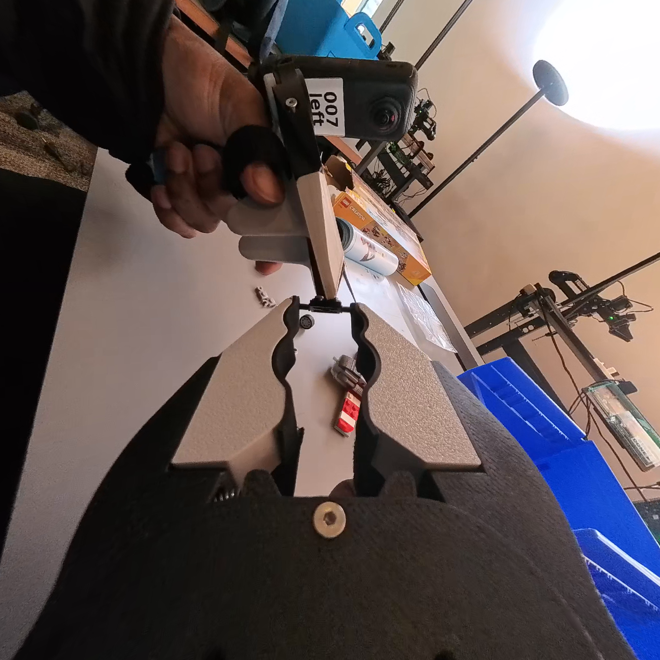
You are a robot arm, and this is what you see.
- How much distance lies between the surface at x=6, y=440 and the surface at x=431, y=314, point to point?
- 58.5 cm
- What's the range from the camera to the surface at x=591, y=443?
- Close to 47.6 cm.
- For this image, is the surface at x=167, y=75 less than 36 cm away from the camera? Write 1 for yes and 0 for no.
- 1
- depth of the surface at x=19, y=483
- It's roughly 11.0 cm from the lens.
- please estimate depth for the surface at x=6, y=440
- Roughly 11.4 cm from the viewpoint.
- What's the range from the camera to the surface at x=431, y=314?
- It's 58.0 cm away.
